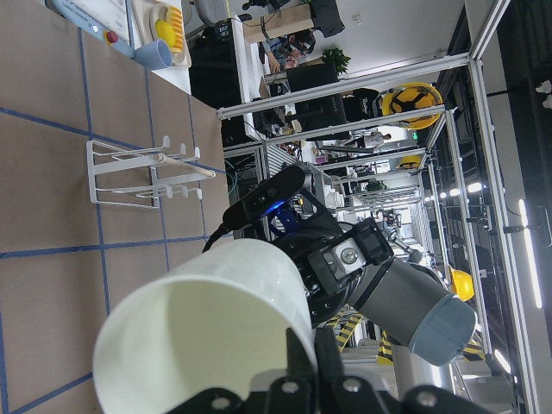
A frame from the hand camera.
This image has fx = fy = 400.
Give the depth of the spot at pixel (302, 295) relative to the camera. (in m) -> 0.183 metres
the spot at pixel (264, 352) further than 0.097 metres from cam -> yes
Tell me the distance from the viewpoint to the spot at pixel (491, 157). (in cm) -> 130.8 centimetres
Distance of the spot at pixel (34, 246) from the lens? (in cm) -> 67.5 centimetres
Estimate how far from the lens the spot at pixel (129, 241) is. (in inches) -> 36.1 inches
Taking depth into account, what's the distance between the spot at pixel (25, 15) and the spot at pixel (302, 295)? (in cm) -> 81.8 centimetres
